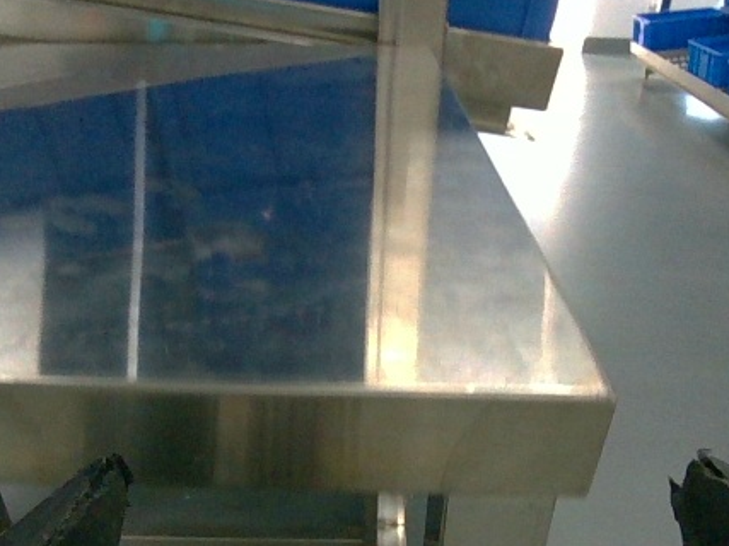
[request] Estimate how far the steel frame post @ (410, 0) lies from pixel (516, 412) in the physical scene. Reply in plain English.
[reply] The estimated distance from the steel frame post @ (410, 0) to pixel (516, 412) is 56.2 centimeters.
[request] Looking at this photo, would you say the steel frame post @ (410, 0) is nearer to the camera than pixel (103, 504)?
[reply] No.
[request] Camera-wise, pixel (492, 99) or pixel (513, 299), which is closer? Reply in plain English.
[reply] Of pixel (492, 99) and pixel (513, 299), nearest the camera position is pixel (513, 299).
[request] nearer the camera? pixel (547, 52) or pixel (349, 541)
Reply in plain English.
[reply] Comparing how far pixel (547, 52) and pixel (349, 541) are from the camera, the nearer is pixel (547, 52).
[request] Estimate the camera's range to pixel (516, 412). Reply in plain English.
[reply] Pixel (516, 412) has a depth from the camera of 19.2 centimeters.
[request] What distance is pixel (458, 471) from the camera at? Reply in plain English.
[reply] Pixel (458, 471) lies at roughly 20.2 centimeters from the camera.
